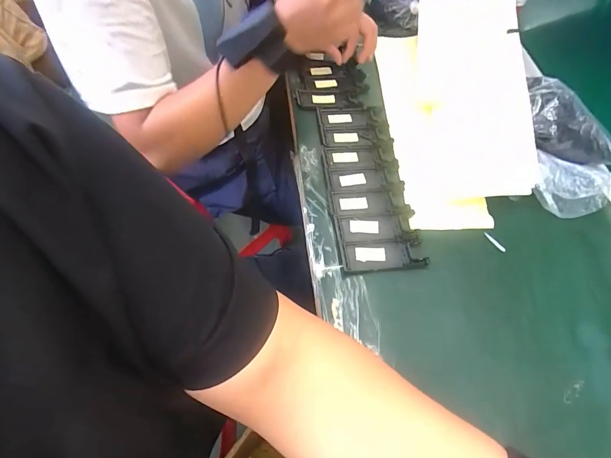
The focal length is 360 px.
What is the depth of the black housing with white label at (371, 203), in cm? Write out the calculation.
Edge pixels: (330, 207), (409, 205)
Physical span ≈ 10.3 cm
Span in pixels = √((409 - 330)² + (207 - 205)²) = 79 px
Depth = focal length × physical span / span in pixels = 360 × 10.3 / 79 = 46.9 cm
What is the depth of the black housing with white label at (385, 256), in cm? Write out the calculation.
Edge pixels: (344, 263), (429, 258)
Physical span ≈ 10.2 cm
Span in pixels = √((429 - 344)² + (263 - 258)²) = 85 px
Depth = focal length × physical span / span in pixels = 360 × 10.2 / 85 = 43.2 cm
